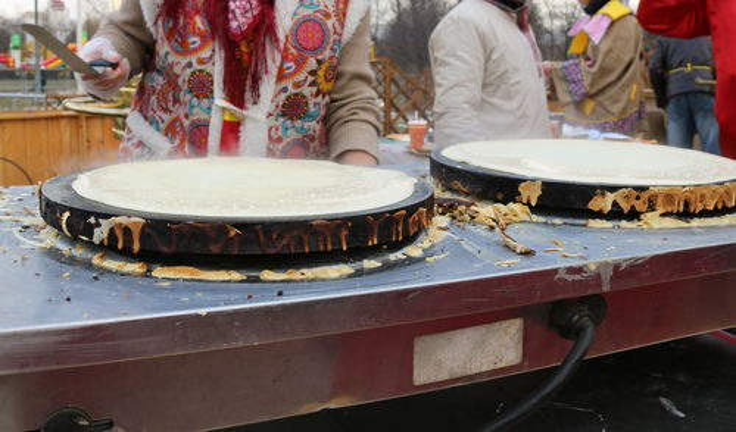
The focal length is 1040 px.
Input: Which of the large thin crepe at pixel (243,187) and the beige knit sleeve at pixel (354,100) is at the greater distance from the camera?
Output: The farther one is the beige knit sleeve.
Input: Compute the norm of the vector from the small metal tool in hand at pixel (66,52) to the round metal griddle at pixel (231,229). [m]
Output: Somewhere around 0.496 m.
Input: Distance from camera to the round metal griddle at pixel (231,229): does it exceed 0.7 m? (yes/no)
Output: Yes
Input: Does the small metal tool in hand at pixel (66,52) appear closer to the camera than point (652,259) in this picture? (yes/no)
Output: No
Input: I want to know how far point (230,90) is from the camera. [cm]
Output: 172.7 cm or so.
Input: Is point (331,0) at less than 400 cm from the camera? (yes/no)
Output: Yes
